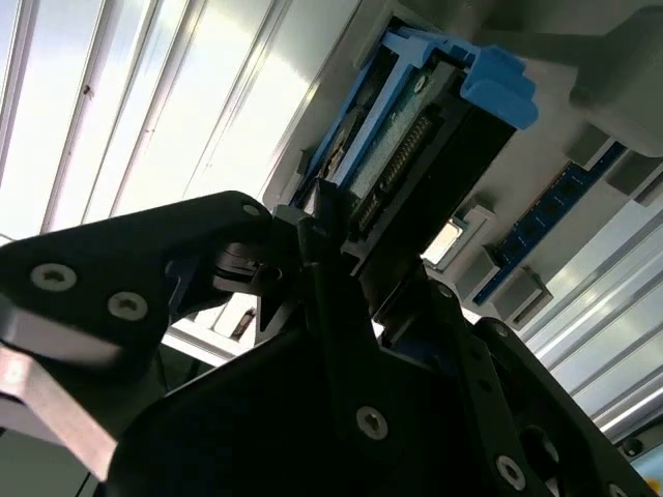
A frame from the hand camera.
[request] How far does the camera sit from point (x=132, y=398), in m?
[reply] 0.065 m
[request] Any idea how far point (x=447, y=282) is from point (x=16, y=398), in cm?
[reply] 26.0 cm
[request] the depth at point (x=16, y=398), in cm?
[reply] 7.0 cm
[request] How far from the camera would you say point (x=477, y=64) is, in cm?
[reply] 9.1 cm
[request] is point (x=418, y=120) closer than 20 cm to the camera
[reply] yes
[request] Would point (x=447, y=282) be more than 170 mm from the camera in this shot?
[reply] yes
